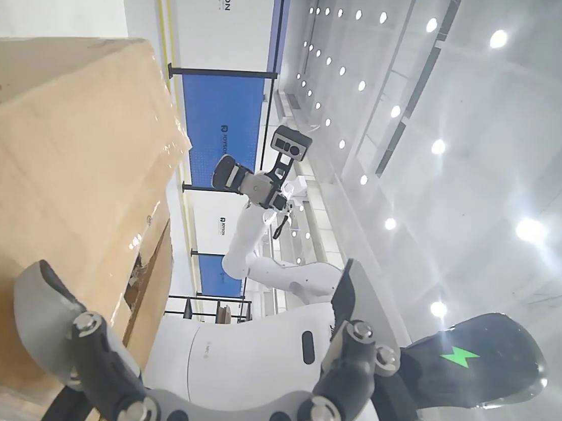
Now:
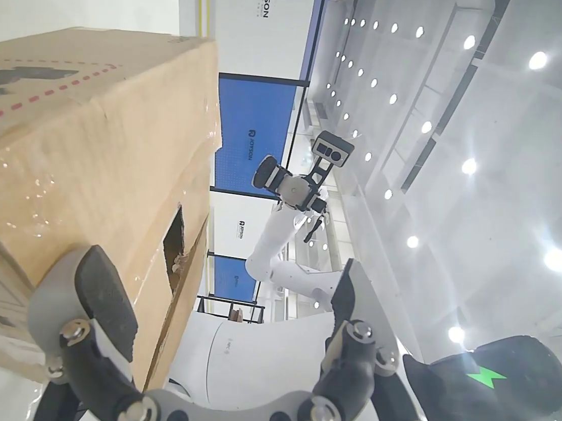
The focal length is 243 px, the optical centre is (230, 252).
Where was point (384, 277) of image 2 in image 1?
[366, 261]
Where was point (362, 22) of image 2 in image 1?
[327, 11]
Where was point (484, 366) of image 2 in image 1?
[458, 346]
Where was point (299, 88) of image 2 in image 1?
[267, 80]
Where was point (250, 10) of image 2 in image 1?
[211, 4]
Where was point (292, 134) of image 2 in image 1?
[264, 127]
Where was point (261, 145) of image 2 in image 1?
[233, 140]
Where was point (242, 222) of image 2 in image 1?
[222, 218]
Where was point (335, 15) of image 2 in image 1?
[300, 5]
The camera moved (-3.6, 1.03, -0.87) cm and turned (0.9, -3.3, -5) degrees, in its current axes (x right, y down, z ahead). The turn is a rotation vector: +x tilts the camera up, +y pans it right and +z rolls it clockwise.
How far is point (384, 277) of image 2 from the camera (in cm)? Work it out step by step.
Match in image 1: (366, 261)
Lens distortion: small
Without the rotation = (366, 261) rotated by (-0.9, 3.3, 5) degrees = (384, 278)
Shift in y = 278 - 277 = 1 px, too small to triangulate
Estimated depth: about 523.0 cm
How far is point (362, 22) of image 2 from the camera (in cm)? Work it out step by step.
Match in image 1: (327, 11)
Lens distortion: too large to triangulate
Estimated depth: about 606.7 cm
